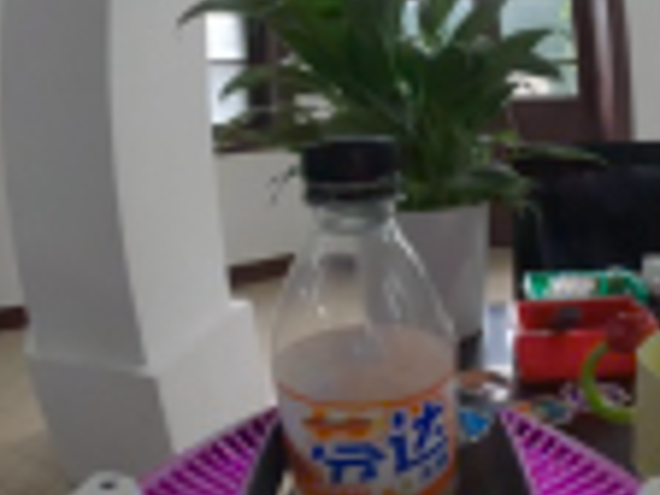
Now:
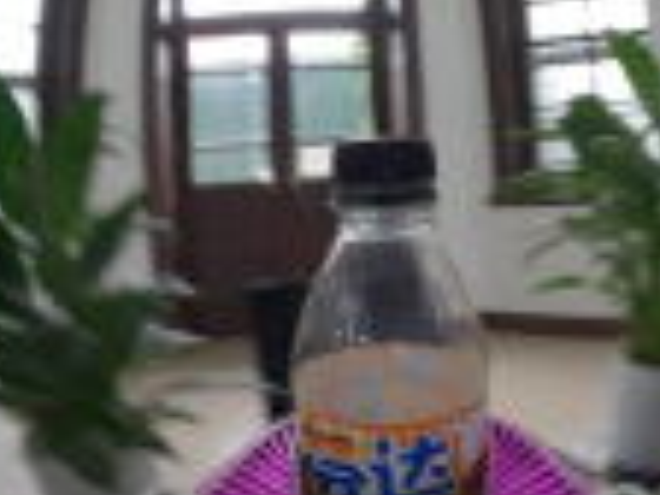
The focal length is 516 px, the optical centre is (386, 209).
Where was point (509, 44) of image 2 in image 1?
out of view
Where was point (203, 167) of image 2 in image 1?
hidden
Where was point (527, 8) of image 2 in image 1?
out of view
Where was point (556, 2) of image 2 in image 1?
out of view
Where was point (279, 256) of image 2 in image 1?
hidden
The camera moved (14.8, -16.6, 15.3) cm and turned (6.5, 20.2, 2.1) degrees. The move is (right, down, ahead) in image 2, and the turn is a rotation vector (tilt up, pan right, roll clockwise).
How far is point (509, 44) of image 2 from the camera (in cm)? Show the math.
Same point in image 1: out of view, so can't triangulate
Depth ≈ 332.4 cm
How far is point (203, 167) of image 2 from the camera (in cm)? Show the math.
Same point in image 1: hidden, so can't triangulate
Depth ≈ 341.1 cm
